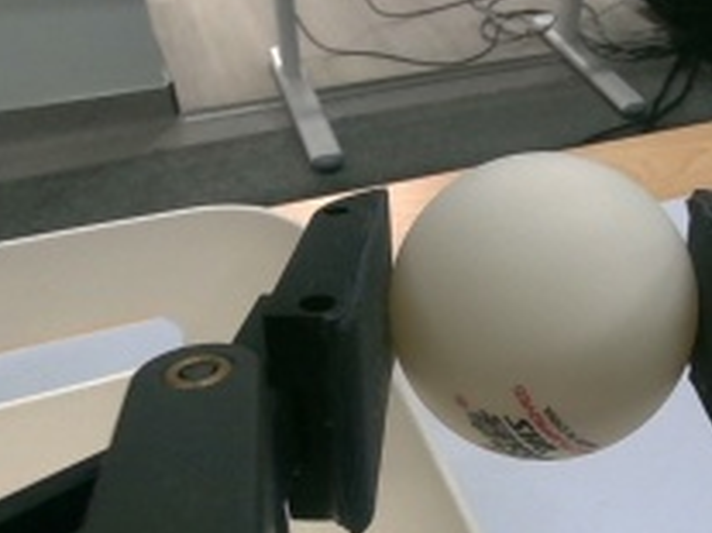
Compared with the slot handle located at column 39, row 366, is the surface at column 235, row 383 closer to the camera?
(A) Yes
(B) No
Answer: A
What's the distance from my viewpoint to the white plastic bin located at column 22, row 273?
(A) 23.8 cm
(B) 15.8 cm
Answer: A
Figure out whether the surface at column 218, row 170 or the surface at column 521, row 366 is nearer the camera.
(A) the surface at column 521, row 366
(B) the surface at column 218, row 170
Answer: A
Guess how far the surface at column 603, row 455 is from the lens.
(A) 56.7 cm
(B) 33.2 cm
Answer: B
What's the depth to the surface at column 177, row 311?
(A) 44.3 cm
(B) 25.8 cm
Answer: B
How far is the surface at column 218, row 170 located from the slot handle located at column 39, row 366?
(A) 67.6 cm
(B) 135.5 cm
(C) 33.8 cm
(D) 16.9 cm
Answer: B
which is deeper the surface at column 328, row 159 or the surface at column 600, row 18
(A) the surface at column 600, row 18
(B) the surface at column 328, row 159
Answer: A
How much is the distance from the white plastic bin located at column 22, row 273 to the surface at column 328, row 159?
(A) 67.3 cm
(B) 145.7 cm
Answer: B
